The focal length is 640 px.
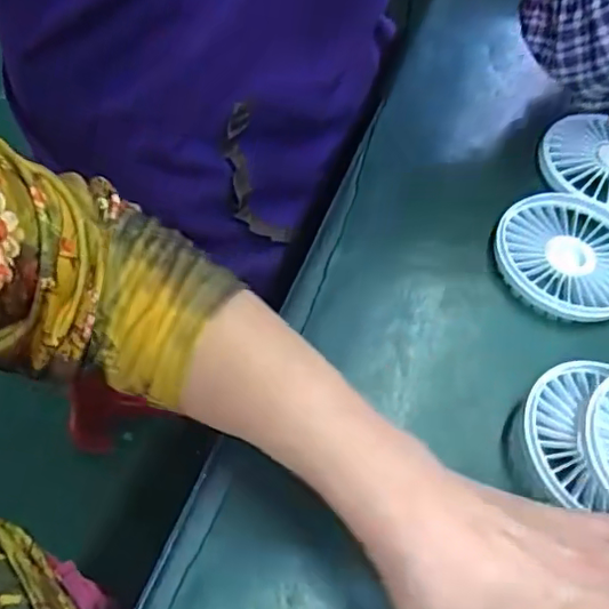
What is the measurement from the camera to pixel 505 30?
21.71 inches

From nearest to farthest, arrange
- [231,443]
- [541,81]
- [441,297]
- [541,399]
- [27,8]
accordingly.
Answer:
[231,443] → [541,399] → [441,297] → [27,8] → [541,81]

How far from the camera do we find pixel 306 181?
571mm

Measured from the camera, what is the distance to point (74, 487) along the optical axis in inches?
39.56

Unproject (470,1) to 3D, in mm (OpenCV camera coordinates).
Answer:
(131, -244, 553)

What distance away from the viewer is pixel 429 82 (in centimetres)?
50.0

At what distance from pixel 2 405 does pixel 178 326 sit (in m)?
0.840

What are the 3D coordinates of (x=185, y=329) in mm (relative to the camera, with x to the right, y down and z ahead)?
(-55, 12, 285)

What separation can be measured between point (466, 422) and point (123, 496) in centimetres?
80.7

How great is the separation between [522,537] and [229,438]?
0.451ft

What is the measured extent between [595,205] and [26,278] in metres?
0.355

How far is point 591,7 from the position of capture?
1.249 feet

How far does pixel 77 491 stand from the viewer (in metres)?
1.004

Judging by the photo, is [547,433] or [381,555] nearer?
[381,555]

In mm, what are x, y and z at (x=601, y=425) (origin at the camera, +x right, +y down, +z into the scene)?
(147, 62, 341)

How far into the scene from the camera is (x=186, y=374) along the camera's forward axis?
29.2 centimetres

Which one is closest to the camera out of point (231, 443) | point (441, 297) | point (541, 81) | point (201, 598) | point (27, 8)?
point (201, 598)

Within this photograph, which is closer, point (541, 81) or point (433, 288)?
point (433, 288)

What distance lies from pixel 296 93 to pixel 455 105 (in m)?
0.119

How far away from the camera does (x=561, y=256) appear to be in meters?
0.414

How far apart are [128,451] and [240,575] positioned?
0.793m

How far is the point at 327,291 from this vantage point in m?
0.392

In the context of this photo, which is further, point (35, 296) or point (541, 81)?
point (541, 81)
